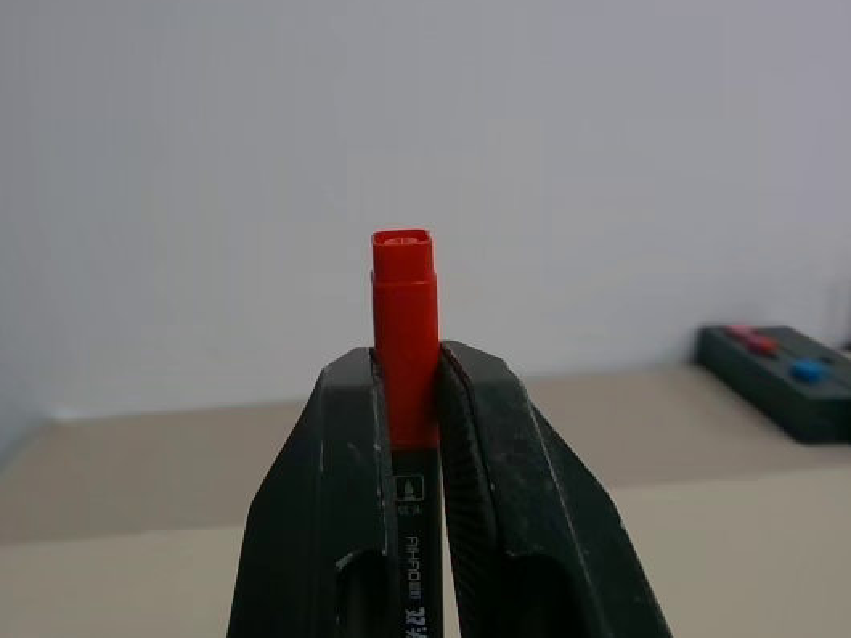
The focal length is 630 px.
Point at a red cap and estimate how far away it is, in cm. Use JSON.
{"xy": [405, 296], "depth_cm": 9.3}
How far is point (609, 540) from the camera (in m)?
0.060
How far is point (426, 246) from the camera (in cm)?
9.3
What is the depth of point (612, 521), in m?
0.062
